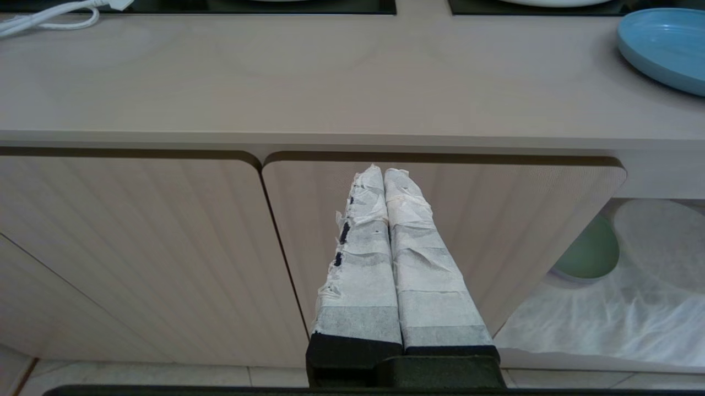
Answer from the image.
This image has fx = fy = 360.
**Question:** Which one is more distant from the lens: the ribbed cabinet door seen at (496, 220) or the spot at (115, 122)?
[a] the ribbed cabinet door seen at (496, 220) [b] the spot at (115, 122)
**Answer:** a

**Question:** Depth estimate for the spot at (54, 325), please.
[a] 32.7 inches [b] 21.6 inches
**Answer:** a

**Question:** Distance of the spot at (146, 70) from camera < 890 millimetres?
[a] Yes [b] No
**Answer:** a

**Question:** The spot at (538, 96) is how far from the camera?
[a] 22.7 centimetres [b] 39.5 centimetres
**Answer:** b

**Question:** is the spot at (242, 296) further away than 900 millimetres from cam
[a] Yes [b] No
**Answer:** b

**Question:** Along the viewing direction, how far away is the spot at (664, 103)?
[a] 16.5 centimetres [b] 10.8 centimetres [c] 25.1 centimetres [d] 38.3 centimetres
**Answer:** d

